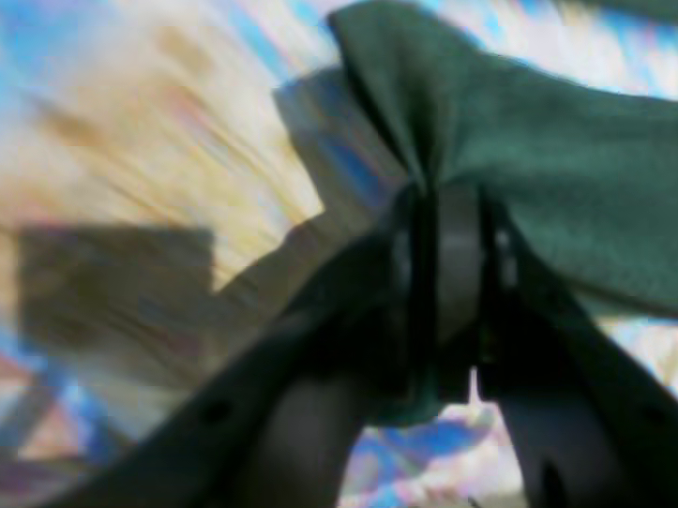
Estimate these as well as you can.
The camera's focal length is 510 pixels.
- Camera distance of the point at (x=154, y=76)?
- The range from the camera to the point at (x=154, y=76) is 13.9 cm.
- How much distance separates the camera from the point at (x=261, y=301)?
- In this image, the depth of the point at (x=261, y=301) is roughly 15.3 cm.
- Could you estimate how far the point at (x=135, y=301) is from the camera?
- The point at (x=135, y=301) sits 14.9 cm from the camera.
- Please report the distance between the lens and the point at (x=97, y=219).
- The distance between the lens and the point at (x=97, y=219) is 14.5 cm.
